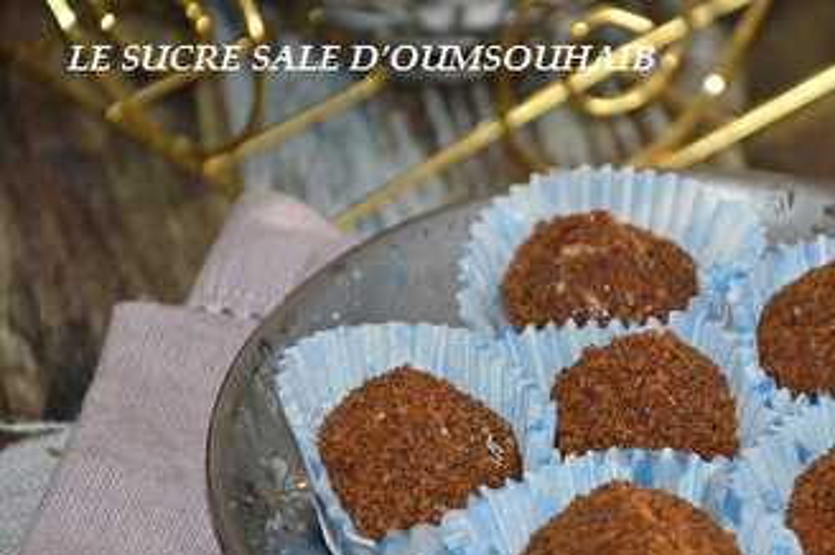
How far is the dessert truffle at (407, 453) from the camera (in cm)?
41.5
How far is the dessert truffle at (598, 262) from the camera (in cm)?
45.3
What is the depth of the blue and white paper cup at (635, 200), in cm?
47.4
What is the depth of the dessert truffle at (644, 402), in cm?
42.2
